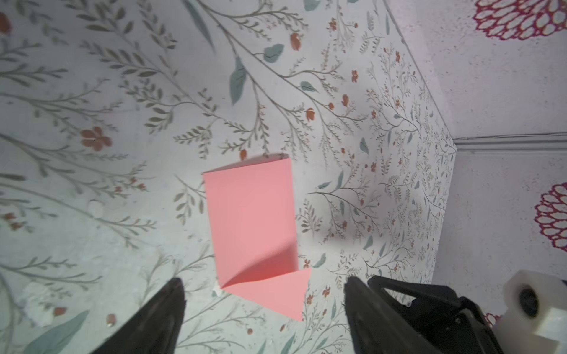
Q1. Compute the depth of the paper located at (251, 211) in camera coordinates. Use centimeters. Answer in JSON.
A1. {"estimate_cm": 19.9}

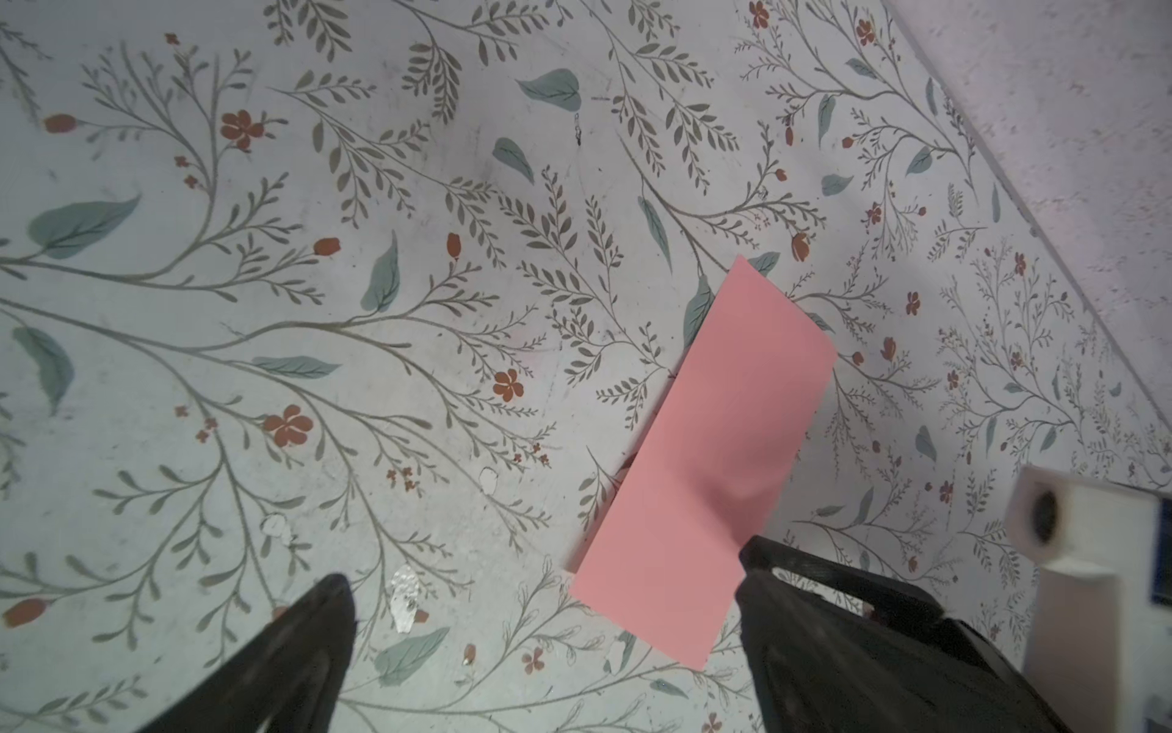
Q2. Compute the depth of the paper located at (716, 444) in camera coordinates. Use centimeters. Answer in JSON.
A2. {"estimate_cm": 23.6}

